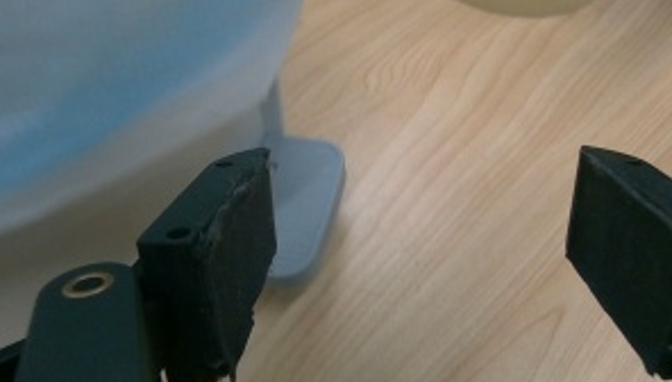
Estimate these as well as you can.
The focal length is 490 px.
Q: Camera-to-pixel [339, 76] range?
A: 0.293 m
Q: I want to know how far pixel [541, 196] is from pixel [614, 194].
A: 0.153 m
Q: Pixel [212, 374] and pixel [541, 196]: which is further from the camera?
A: pixel [541, 196]
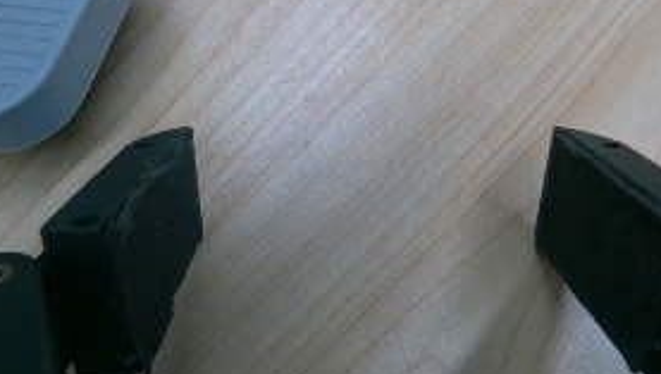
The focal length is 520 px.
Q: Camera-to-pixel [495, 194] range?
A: 0.109 m
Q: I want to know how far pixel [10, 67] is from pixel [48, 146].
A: 0.032 m
